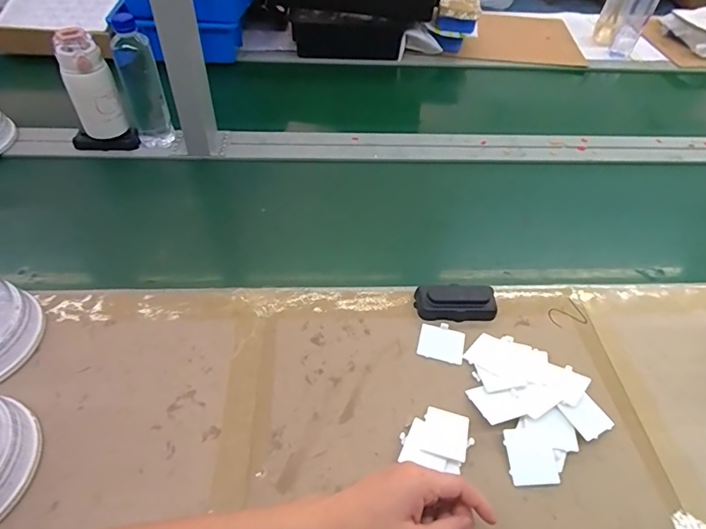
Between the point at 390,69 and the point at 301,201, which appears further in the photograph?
the point at 390,69

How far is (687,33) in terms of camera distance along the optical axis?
1.244 metres

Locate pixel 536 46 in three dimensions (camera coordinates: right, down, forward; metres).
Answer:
(0.492, -0.587, 1.217)

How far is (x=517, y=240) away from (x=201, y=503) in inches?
24.86

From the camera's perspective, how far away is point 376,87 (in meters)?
1.105

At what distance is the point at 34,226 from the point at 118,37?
1.029 ft

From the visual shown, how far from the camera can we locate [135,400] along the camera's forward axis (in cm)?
51.2

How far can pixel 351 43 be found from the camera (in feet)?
3.674

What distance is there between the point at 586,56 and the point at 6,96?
4.691 feet

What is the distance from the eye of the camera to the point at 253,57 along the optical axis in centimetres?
110.2

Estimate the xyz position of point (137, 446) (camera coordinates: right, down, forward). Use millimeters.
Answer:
(-228, 193, 479)

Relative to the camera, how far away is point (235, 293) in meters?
0.614

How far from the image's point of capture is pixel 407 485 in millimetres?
398

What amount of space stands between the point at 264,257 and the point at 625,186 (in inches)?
25.68

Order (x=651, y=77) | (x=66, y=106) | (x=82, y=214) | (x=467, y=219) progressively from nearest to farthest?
(x=82, y=214)
(x=467, y=219)
(x=66, y=106)
(x=651, y=77)

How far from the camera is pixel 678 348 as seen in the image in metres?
0.601

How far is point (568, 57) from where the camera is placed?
1201mm

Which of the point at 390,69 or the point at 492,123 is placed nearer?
the point at 390,69

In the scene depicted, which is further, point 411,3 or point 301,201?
point 411,3

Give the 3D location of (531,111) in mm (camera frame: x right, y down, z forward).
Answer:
(506, -432, 1282)

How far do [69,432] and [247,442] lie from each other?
0.625 feet

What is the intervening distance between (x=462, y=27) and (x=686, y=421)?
3.123 ft

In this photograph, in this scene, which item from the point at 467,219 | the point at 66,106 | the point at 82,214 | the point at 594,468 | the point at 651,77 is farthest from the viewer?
the point at 651,77
